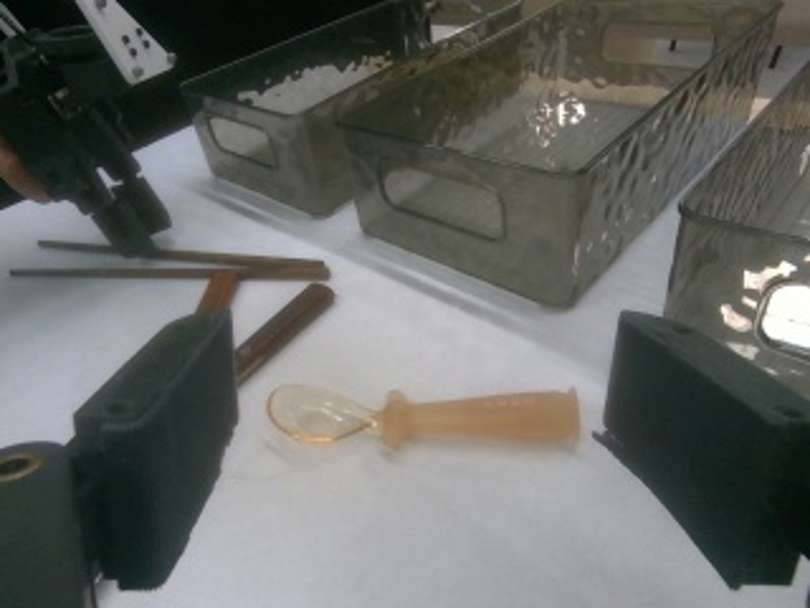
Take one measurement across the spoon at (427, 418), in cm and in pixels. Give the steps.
Actual size ≈ 13.6 cm
Endpoints: (269, 415), (578, 421)
Size in the image = √((578 - 269)² + (421 - 415)²) = 309 px
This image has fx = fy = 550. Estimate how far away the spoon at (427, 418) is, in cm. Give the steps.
Depth = focal length × actual size / size in the image = 550 × 13.6 / 309 = 24.2 cm
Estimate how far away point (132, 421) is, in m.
0.062
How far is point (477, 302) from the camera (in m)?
0.293
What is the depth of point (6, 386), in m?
0.309
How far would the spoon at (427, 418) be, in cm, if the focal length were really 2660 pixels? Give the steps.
Depth = focal length × actual size / size in the image = 2660 × 13.6 / 309 = 117.1 cm
